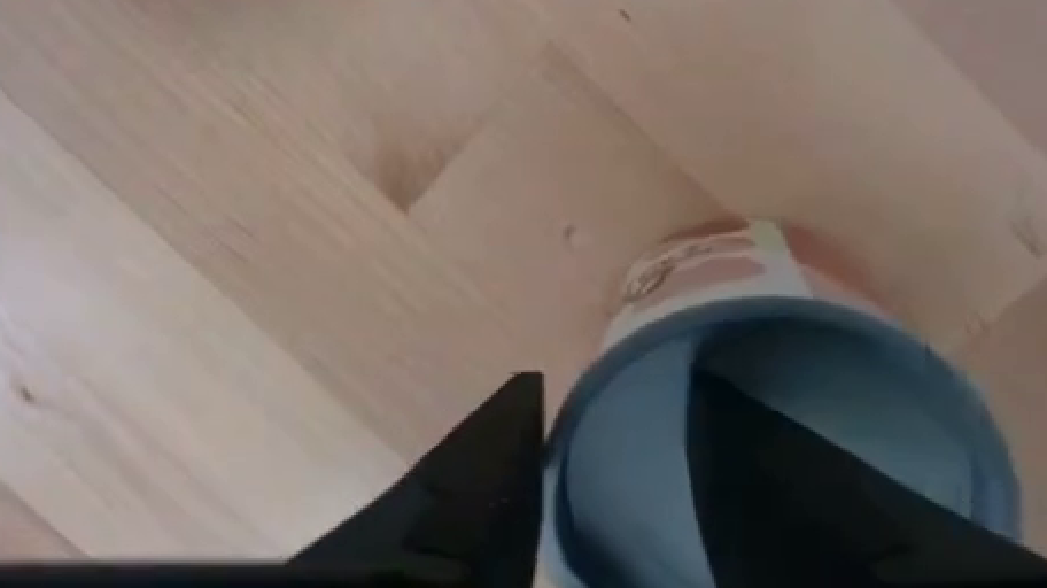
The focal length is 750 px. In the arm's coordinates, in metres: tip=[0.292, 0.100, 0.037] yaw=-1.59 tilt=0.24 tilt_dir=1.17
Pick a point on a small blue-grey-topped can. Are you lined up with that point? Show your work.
Small blue-grey-topped can: pixel (745, 285)
Spot straight below the gripper: (628, 399)
Gap right in the image ≈ 0.015 m
Gap up in the image ≈ 0.018 m
Image right, in the arm's axes = (cos(yaw), sin(yaw)) = (cos(-1.59), sin(-1.59)) = (-0.019, -1.000)
Image up, in the arm's axes = (-sin(yaw), cos(yaw)) = (1.000, -0.019)
Move = gap right * image right + gap up * image up = 0.015 * (-0.019, -1.000) + 0.018 * (1.000, -0.019) = (0.018, -0.015) m
Target = tip + move = (0.292, 0.100) + (0.018, -0.015) = (0.310, 0.085) m
Distance to move = sqrt(0.018^2 + (-0.015)^2) = 0.023 m
Lined up (within 0.02 m)? 0.023 >= 0.02, so no
